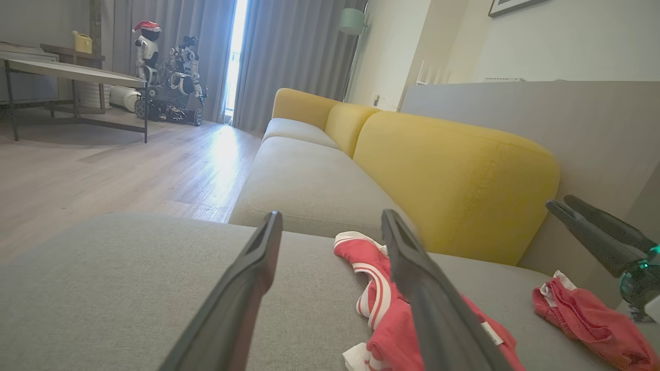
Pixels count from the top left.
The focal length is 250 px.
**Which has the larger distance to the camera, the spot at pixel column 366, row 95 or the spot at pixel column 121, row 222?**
spot at pixel column 366, row 95

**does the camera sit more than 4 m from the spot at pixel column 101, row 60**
no

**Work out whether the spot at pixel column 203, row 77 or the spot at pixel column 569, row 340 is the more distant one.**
spot at pixel column 203, row 77

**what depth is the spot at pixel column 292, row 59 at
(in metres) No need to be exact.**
3.3

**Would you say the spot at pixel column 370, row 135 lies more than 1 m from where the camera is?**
yes

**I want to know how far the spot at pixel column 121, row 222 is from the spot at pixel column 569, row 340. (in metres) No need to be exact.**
0.7

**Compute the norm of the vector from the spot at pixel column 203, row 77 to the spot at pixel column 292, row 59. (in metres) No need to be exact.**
1.2

